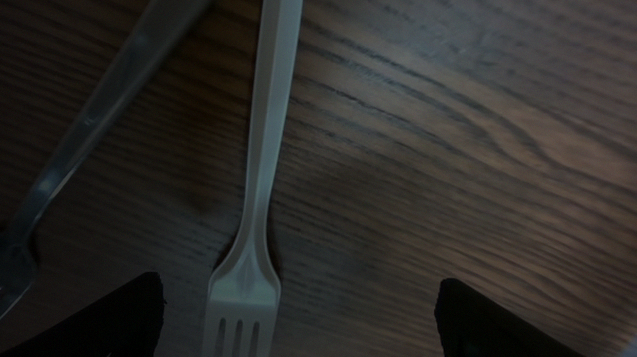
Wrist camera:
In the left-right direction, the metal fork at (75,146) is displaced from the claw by 0.07 m left.
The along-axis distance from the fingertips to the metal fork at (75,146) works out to 0.03 m.
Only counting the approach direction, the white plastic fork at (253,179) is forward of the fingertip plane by 0.03 m.
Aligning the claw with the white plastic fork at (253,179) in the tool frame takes 0.01 m left and 0.02 m up.
